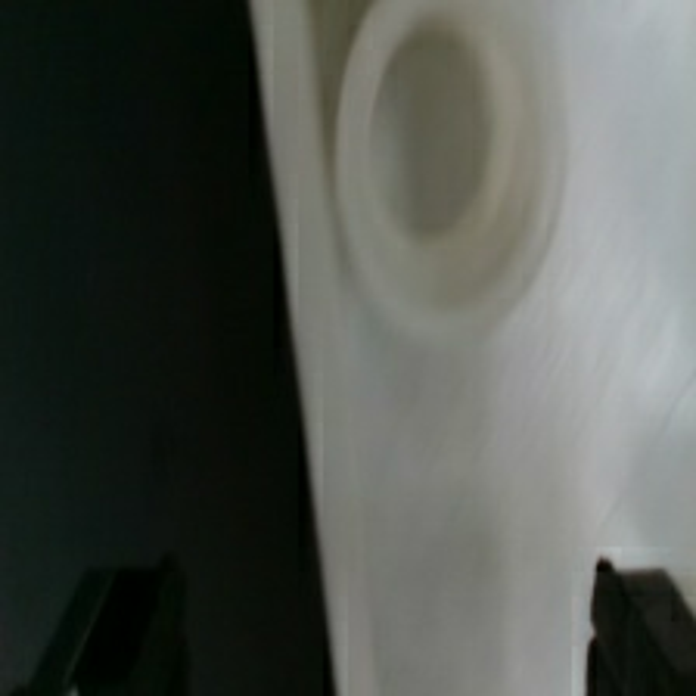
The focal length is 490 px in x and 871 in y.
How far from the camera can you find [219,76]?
9.8 centimetres

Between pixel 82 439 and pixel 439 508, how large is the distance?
0.082m

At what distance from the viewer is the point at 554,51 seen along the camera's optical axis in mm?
95

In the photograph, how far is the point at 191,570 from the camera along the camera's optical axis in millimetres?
119

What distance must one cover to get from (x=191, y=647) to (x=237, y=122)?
0.074 meters

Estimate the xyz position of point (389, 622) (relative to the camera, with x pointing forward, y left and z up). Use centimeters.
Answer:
(11.9, -0.9, -3.8)

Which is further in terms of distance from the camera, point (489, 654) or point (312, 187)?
point (489, 654)

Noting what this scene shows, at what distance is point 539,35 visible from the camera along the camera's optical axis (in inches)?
3.73

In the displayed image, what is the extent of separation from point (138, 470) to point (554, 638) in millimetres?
102

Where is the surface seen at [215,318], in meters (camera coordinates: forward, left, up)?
(0.108, 0.030, 0.003)

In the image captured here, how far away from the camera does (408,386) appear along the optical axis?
108 mm

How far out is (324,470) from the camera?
0.368ft

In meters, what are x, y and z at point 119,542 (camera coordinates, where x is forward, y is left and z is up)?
(0.117, 0.055, -0.027)

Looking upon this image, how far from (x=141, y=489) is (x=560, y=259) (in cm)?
9.8

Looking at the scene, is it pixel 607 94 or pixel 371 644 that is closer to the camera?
pixel 607 94

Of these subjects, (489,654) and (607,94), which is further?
(489,654)

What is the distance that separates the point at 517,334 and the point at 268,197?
0.182ft

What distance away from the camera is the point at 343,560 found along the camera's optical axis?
0.116 metres

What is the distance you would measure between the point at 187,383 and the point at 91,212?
2.8cm

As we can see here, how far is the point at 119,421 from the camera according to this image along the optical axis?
4.38 inches

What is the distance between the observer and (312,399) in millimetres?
109
